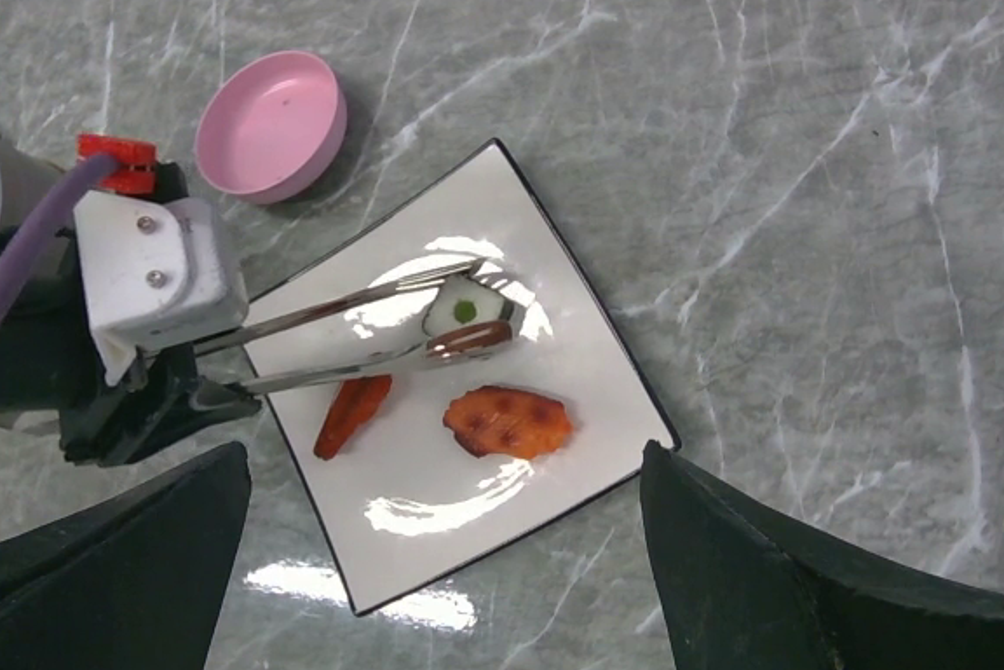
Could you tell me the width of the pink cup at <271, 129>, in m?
0.111m or so.
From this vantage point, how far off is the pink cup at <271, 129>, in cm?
Somewhere near 48.5cm.
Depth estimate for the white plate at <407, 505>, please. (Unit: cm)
Roughly 41.3cm.
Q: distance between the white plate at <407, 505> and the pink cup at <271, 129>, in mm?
approx 282mm
